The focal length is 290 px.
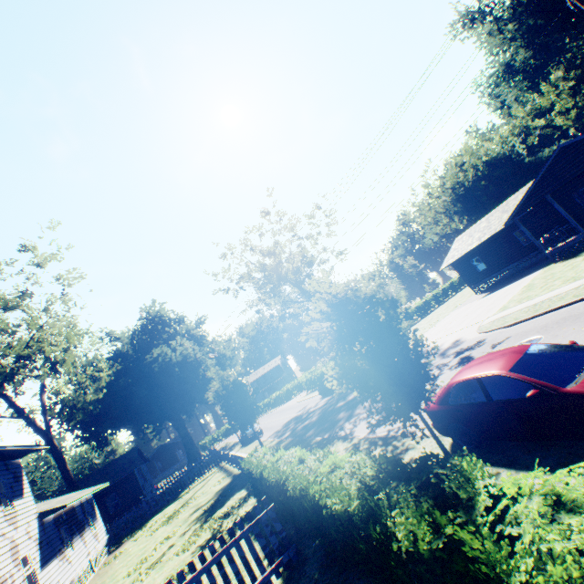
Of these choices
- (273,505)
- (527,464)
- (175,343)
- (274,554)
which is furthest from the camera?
(175,343)

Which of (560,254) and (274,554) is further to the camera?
(560,254)

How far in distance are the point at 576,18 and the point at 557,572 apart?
54195 millimetres

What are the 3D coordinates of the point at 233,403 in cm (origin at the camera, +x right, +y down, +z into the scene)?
(-462, 878, 2294)

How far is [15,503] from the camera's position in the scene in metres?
14.4

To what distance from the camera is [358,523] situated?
4.44 meters

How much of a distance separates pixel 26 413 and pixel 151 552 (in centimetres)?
2119

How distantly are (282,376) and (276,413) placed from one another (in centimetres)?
3184

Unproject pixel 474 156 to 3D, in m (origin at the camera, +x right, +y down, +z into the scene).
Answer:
(31.62, -23.54, 50.72)

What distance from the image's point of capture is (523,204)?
22141mm

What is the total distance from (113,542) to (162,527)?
10335 mm

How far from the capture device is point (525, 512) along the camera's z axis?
262 centimetres

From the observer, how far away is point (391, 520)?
3.76 m

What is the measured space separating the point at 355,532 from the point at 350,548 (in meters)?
0.53

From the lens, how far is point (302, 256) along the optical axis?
39.3 meters

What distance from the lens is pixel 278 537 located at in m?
8.75

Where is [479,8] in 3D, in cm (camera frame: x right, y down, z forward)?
(2398, -3624, 3734)

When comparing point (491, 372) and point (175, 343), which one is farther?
point (175, 343)

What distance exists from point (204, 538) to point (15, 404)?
26.5m

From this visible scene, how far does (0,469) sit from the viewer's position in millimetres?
14500

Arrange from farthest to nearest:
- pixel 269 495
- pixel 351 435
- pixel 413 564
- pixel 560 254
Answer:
pixel 560 254
pixel 351 435
pixel 269 495
pixel 413 564

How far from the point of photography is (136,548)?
1847cm

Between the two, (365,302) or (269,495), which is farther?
(269,495)
